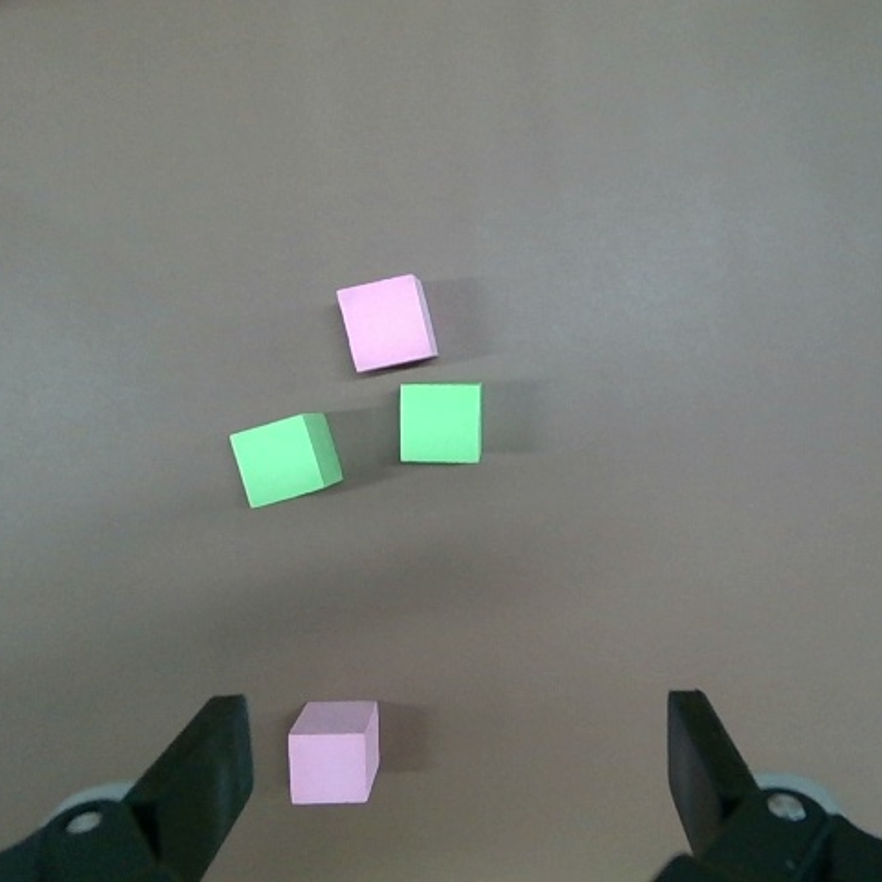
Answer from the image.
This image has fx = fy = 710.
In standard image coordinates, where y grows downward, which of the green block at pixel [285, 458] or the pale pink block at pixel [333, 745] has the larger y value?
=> the pale pink block
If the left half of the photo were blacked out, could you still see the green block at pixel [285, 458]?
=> no
